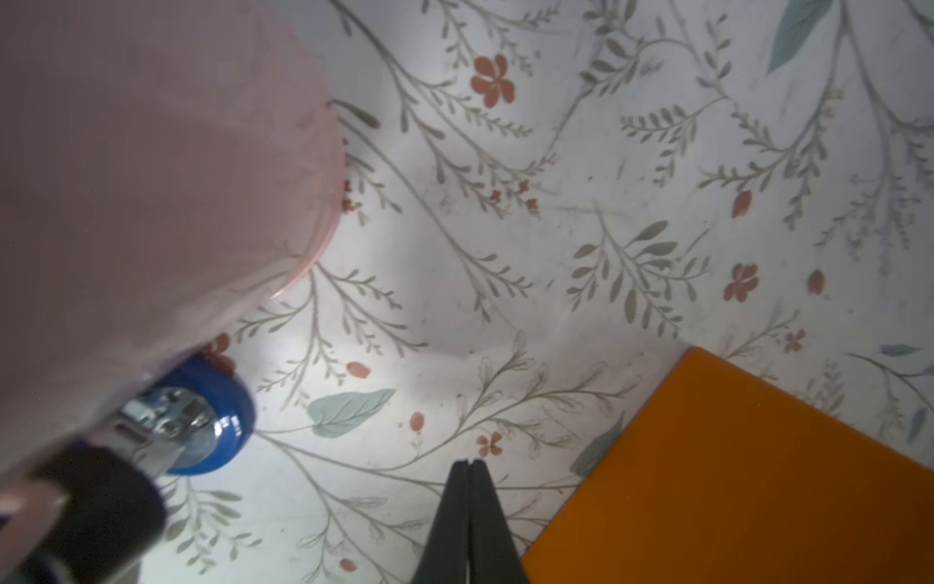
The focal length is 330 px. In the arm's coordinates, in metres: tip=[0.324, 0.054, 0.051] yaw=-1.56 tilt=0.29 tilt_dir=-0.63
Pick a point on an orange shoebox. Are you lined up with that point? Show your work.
Orange shoebox: at (757, 480)
Spot straight below the gripper: (449, 405)
Gap right in the image ≈ 0.091 m
Gap up in the image ≈ -0.006 m
Image right, in the arm's axes = (cos(yaw), sin(yaw)) = (cos(-1.56), sin(-1.56)) = (0.011, -1.000)
Image up, in the arm's axes = (-sin(yaw), cos(yaw)) = (1.000, 0.011)
Move = gap right × image right + gap up × image up = 0.091 × (0.011, -1.000) + (-0.006) × (1.000, 0.011) = (-0.005, -0.091) m
Goal = tip + move = (0.324, 0.054) + (-0.005, -0.091) = (0.319, -0.037) m
Length of the move = √((-0.005)² + (-0.091)²) = 0.091 m
Lined up (within 0.02 m)? 0.091 ≥ 0.02, so no
